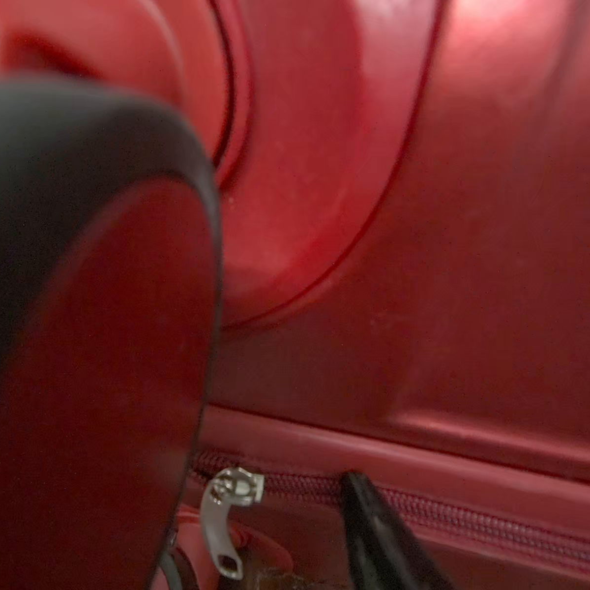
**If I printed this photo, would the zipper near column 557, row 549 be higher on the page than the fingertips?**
No

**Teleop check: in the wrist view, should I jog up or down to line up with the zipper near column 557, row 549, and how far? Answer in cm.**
3.1 cm down

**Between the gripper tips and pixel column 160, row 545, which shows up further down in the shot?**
Pixel column 160, row 545

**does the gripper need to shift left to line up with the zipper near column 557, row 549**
No

